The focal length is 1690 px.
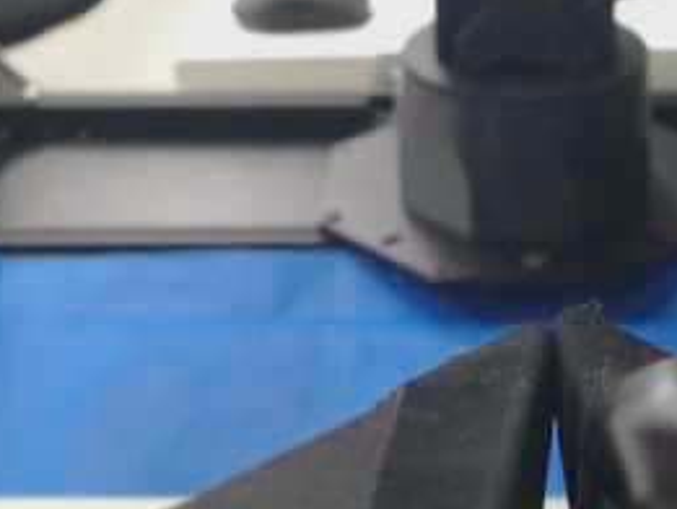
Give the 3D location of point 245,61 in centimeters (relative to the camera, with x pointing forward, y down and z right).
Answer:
(111.2, -12.5, -6.0)

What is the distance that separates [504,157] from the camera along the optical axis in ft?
2.460

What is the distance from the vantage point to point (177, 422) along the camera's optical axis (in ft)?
2.202

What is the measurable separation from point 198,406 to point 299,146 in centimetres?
25.9

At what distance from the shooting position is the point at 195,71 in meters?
1.122

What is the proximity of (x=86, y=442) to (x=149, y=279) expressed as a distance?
131 mm

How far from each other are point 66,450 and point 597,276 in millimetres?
240

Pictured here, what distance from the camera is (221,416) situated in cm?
67.3

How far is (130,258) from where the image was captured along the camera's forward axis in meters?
0.796

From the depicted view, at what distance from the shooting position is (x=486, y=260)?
75.2cm

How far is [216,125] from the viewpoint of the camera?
3.055 ft

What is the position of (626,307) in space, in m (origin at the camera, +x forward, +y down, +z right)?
(0.726, 0.023, 0.125)

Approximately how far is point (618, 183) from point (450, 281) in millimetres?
94

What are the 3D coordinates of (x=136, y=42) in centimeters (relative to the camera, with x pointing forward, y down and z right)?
(292.2, -35.7, -33.9)

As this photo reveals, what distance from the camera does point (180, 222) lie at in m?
0.835

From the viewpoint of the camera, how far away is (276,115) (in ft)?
3.044

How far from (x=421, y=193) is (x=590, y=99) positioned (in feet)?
0.309
